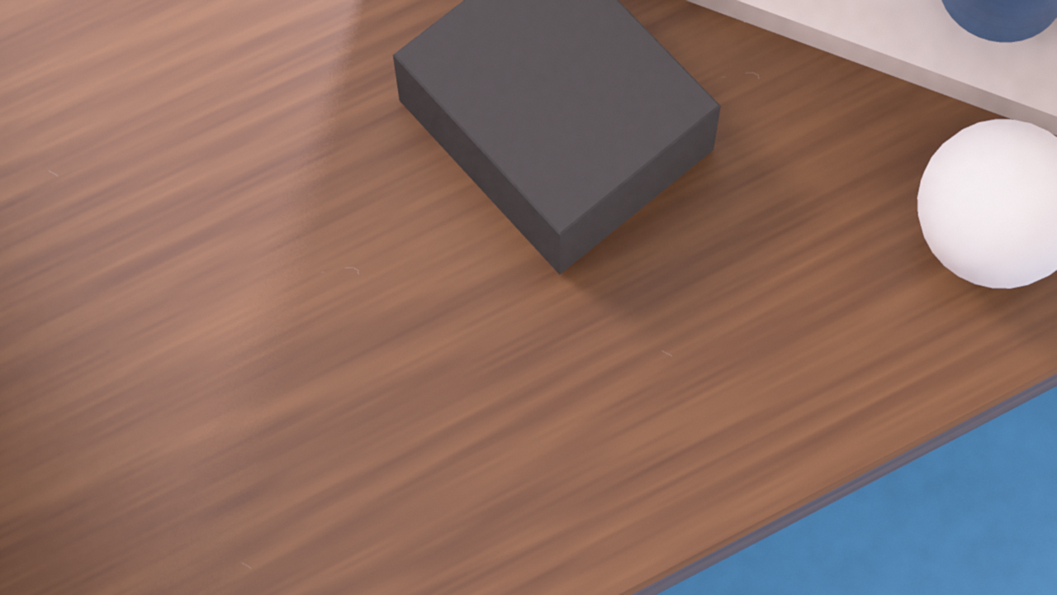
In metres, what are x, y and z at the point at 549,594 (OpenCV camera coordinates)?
(0.008, 0.115, 0.927)

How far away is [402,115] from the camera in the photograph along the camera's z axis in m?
0.996

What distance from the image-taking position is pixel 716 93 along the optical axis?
3.274 feet

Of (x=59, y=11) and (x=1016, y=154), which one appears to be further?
(x=59, y=11)

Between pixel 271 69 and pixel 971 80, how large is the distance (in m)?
0.291

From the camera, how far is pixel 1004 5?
37.31 inches

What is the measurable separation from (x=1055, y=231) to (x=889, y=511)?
667 millimetres

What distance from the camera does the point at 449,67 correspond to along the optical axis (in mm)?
952

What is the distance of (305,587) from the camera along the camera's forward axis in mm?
929

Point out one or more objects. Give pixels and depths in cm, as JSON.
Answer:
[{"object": "box", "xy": [557, 113], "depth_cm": 94.5}]

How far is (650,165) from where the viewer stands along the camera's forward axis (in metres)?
0.942

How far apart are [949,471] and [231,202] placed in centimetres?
72.7

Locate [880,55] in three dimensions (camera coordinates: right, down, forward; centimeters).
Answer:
(14.6, -10.0, 98.8)

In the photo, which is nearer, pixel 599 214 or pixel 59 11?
pixel 599 214

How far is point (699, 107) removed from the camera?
0.946 metres

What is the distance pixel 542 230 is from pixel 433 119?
6.8 cm

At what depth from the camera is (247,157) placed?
990mm
